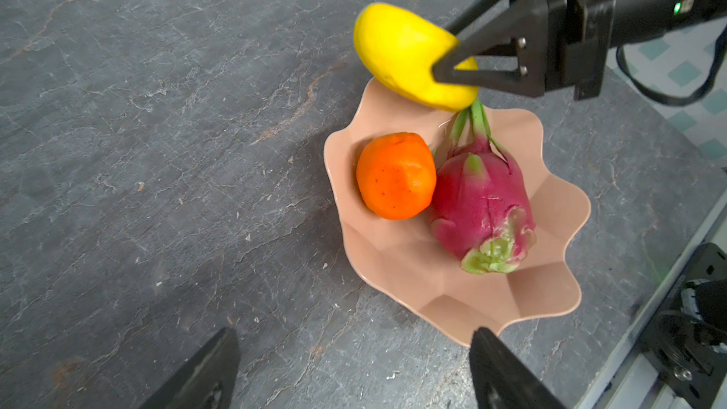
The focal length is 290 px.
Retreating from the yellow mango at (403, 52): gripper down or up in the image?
down
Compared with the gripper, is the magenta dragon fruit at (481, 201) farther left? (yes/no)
no
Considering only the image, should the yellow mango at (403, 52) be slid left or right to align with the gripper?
left
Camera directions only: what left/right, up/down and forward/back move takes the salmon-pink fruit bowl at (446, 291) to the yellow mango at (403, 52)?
left 1.8 in, up 7.3 in and back 1.5 in
